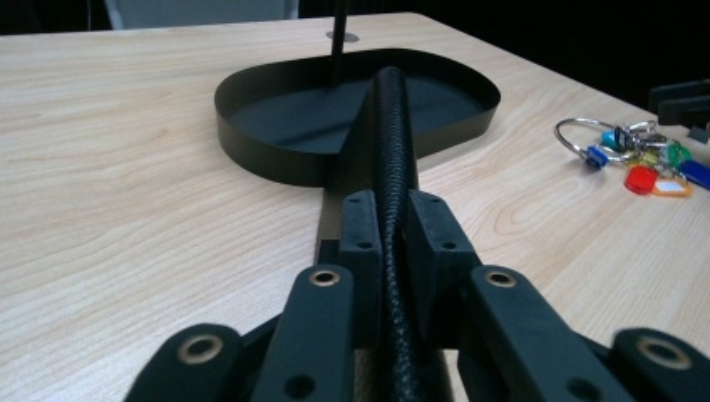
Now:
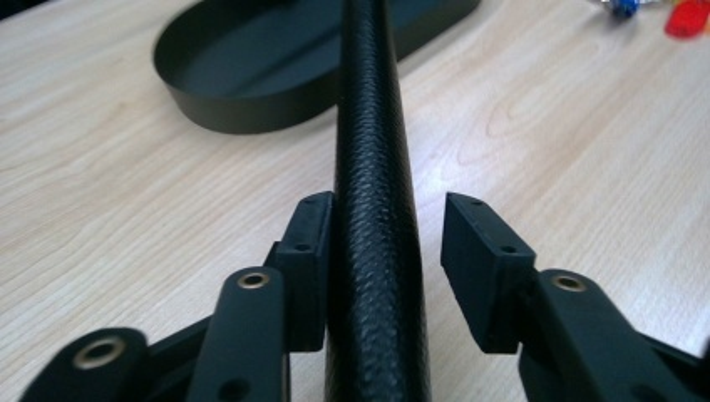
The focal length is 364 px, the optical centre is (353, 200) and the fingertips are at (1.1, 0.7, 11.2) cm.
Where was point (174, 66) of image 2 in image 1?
[225, 109]
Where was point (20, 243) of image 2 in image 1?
[36, 232]
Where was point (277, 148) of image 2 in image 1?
[311, 201]
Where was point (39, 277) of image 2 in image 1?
[51, 269]
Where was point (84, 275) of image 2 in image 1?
[102, 277]
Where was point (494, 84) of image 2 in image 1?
[499, 192]
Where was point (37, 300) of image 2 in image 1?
[44, 293]
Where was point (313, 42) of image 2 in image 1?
[345, 124]
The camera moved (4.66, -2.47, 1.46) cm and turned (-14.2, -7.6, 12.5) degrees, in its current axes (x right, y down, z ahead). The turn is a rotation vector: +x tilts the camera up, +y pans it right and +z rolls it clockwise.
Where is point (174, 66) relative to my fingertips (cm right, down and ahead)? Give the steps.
Same point in image 1: (225, 109)
Lens distortion: small
Without the rotation = (225, 109) rotated by (14.2, 7.6, -12.5) degrees = (241, 39)
Disparity in x = 241 - 174 = 67 px
Pixels from centre = 241 - 353 = -112 px
Depth = (focal length * move right - pixels from centre * move ahead) / disparity = (364 * 4.66 - (-112) * 1.46) / 67 = (1696.24 - (-163.52)) / 67 = 1859.76 / 67 = 27.8 cm
Right of the camera ~ -13.8 cm
Down from the camera ~ -10.4 cm
From the fingertips = (right, down, depth) - fingertips = (-13.8, -10.4, 27.8) - (1.1, 0.7, 11.2) = (-14.9, -11.1, 16.6) cm
Would the fingertips close on that exact spot? no
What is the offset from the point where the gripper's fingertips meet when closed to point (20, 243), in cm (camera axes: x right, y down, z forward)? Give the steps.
Same point in image 1: (36, 232)
Lens distortion: small
Without the rotation = (36, 232) rotated by (14.2, 7.6, -12.5) degrees = (119, 199)
Disparity in x = 119 - 20 = 99 px
Pixels from centre = 119 - 353 = -234 px
Depth = (focal length * move right - pixels from centre * move ahead) / disparity = (364 * 4.66 - (-234) * 1.46) / 99 = (1696.24 - (-341.64)) / 99 = 2037.88 / 99 = 20.6 cm
Right of the camera ~ -19.0 cm
Down from the camera ~ 2.5 cm
From the fingertips = (right, down, depth) - fingertips = (-19.0, 2.5, 20.6) - (1.1, 0.7, 11.2) = (-20.1, 1.8, 9.4) cm
Would the fingertips close on that exact spot? no
